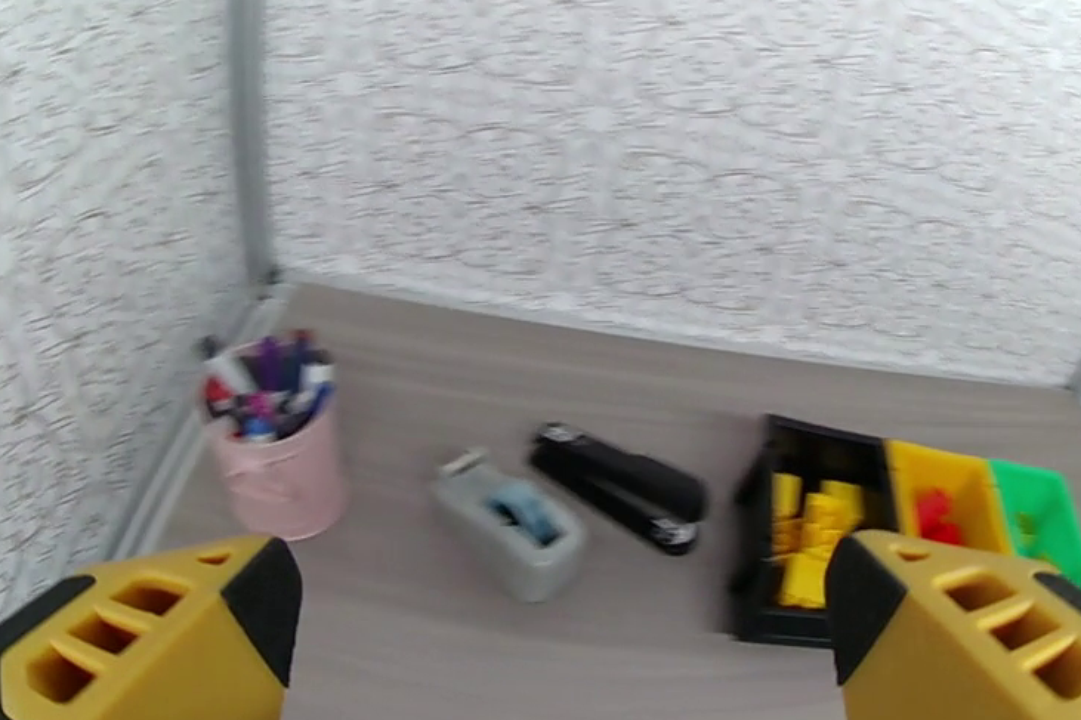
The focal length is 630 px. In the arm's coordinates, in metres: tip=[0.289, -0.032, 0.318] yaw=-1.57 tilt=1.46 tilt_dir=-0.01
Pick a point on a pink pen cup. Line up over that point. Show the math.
Pink pen cup: at (275, 473)
Going straight down, the gripper lands: below the picture
Offset right in the picture ≈ -0.134 m
Offset up in the picture ≈ 0.175 m
Picture right, in the arm's axes = (cos(yaw), sin(yaw)) = (cos(-1.57), sin(-1.57)) = (0.001, -1.000)
Picture up, in the arm's axes = (-sin(yaw), cos(yaw)) = (1.000, 0.001)
Move = offset right × picture right + offset up × picture up = -0.134 × (0.001, -1.000) + 0.175 × (1.000, 0.001) = (0.175, 0.134) m
Target = tip + move = (0.289, -0.032) + (0.175, 0.134) = (0.464, 0.102) m
Distance to move = √(0.175² + 0.134²) = 0.220 m
Lined up already (within 0.02 m)? 0.220 ≥ 0.02, so no
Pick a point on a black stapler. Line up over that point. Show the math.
Black stapler: at (620, 488)
Going straight down, the gripper lands: below the picture
Offset right in the picture ≈ 0.101 m
Offset up in the picture ≈ 0.244 m
Picture right, in the arm's axes = (cos(yaw), sin(yaw)) = (cos(-1.57), sin(-1.57)) = (0.001, -1.000)
Picture up, in the arm's axes = (-sin(yaw), cos(yaw)) = (1.000, 0.001)
Move = offset right × picture right + offset up × picture up = 0.101 × (0.001, -1.000) + 0.244 × (1.000, 0.001) = (0.244, -0.101) m
Target = tip + move = (0.289, -0.032) + (0.244, -0.101) = (0.533, -0.133) m
Distance to move = √(0.244² + (-0.101)²) = 0.264 m
Lined up already (within 0.02 m)? 0.264 ≥ 0.02, so no
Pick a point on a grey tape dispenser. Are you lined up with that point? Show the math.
Grey tape dispenser: at (509, 525)
Going straight down, the gripper lands: below the picture
Offset right in the picture ≈ 0.017 m
Offset up in the picture ≈ 0.194 m
Picture right, in the arm's axes = (cos(yaw), sin(yaw)) = (cos(-1.57), sin(-1.57)) = (0.001, -1.000)
Picture up, in the arm's axes = (-sin(yaw), cos(yaw)) = (1.000, 0.001)
Move = offset right × picture right + offset up × picture up = 0.017 × (0.001, -1.000) + 0.194 × (1.000, 0.001) = (0.194, -0.017) m
Target = tip + move = (0.289, -0.032) + (0.194, -0.017) = (0.483, -0.049) m
Distance to move = √(0.194² + (-0.017)²) = 0.195 m
Lined up (within 0.02 m)? 0.195 ≥ 0.02, so no
